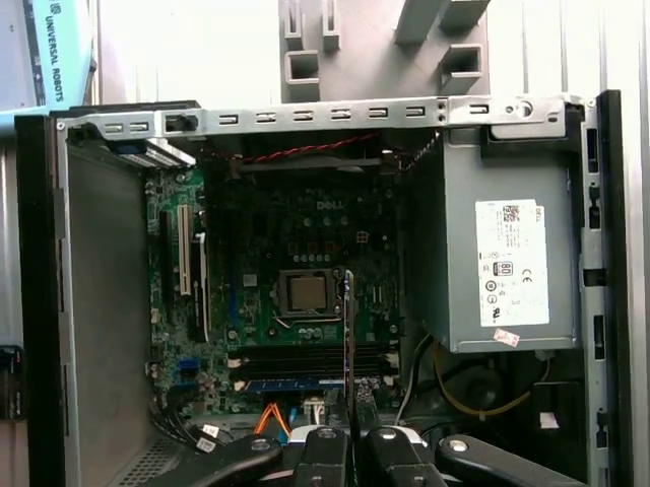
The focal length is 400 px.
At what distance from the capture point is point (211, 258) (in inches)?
13.01

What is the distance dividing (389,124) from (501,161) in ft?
0.246

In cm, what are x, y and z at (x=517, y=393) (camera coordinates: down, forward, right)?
(14.0, 38.7, 18.8)

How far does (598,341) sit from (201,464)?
0.801 ft

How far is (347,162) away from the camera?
24.8 centimetres

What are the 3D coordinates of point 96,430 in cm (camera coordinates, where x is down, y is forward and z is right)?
(13.9, 30.5, -17.3)

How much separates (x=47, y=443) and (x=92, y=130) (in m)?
0.194

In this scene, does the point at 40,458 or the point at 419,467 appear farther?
the point at 40,458

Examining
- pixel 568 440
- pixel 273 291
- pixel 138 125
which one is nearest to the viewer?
pixel 138 125

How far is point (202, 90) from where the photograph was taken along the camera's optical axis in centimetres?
40.7

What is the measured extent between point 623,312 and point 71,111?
362 mm

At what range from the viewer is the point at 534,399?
254 mm

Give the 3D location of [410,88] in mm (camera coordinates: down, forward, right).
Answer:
(-160, 399, 87)

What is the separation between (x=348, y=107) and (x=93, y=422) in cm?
29.3

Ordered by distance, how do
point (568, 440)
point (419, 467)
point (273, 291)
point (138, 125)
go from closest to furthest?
point (419, 467) < point (138, 125) < point (568, 440) < point (273, 291)

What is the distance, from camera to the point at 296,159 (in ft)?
0.817

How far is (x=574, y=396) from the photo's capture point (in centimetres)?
24.8

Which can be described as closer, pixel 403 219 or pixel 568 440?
pixel 568 440

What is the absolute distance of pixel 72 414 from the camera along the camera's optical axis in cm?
24.7

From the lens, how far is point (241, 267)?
39.4cm

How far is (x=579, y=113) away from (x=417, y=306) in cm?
18.8

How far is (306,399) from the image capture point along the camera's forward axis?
376 millimetres

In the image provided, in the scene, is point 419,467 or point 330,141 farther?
point 330,141
